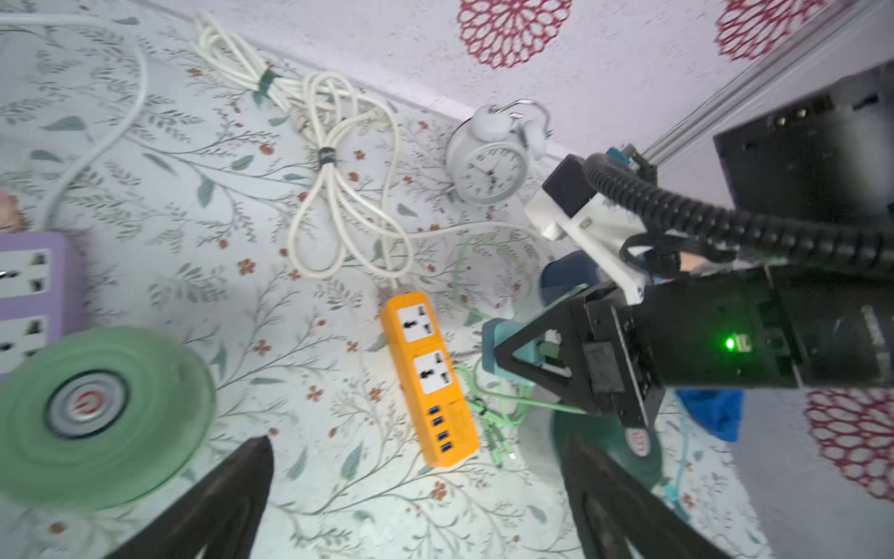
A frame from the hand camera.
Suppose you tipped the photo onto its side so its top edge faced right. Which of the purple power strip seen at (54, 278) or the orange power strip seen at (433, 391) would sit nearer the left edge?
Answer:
The orange power strip
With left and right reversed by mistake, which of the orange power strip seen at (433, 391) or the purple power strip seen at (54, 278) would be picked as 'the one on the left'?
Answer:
The orange power strip
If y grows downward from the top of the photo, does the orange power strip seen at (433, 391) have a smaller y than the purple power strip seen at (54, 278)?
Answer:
No
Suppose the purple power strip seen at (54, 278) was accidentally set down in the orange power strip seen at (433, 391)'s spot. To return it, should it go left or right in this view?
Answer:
Left
